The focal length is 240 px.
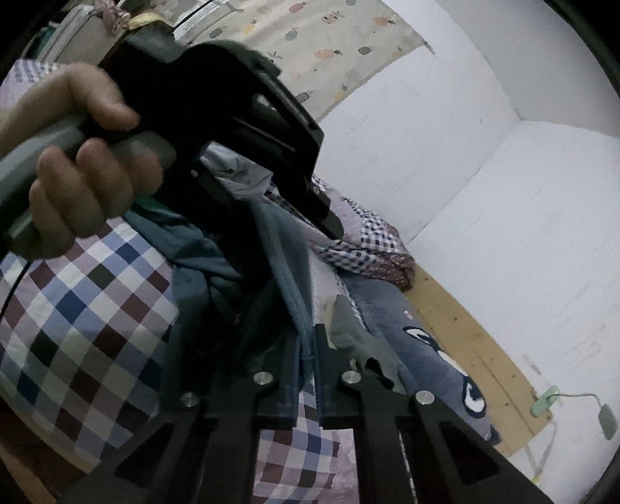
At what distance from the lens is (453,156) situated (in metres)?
1.38

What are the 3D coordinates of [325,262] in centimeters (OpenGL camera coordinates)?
(9.4, 3.4, -115.1)

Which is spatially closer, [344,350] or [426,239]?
[344,350]

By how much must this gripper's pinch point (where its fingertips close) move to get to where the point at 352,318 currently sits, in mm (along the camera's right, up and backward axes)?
(114, -87, -451)

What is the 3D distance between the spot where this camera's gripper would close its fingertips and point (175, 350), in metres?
0.14

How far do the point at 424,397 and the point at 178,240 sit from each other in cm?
28.2

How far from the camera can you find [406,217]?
1552 mm

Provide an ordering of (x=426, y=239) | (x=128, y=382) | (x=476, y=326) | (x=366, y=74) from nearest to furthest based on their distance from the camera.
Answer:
1. (x=128, y=382)
2. (x=476, y=326)
3. (x=366, y=74)
4. (x=426, y=239)

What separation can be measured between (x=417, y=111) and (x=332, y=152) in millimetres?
709

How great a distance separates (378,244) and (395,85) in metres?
1.13

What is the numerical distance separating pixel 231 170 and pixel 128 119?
1.779 feet

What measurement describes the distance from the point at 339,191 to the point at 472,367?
122.0 cm

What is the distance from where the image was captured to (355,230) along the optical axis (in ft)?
3.50

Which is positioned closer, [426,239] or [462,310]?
[462,310]

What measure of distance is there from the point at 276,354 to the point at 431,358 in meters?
0.69

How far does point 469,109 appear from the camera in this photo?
3.974ft

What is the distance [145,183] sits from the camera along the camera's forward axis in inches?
3.27

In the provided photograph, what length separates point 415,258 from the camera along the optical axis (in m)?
1.47

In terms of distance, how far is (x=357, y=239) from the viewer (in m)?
1.07

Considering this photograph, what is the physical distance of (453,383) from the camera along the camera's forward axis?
501 millimetres

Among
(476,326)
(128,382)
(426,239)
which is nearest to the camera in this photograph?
(128,382)

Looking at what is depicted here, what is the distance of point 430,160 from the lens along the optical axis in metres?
1.39

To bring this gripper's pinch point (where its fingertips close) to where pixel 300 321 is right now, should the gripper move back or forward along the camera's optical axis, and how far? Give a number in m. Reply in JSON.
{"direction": "back", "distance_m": 0.022}

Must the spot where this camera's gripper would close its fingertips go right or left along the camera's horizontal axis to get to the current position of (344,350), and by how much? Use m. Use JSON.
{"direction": "right", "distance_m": 0.075}

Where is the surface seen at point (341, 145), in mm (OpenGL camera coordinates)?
(222, 764, -1317)

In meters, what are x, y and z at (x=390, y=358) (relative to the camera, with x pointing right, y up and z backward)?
(0.228, -0.239, -0.586)

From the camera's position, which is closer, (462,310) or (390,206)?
(462,310)
